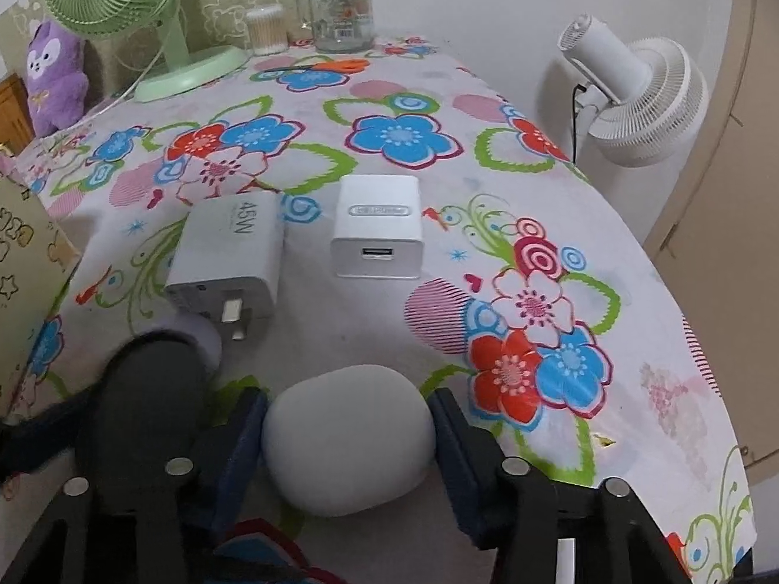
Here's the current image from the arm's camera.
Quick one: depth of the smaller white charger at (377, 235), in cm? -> Around 14.3 cm.
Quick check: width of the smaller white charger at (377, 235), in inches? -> Around 1.4 in.
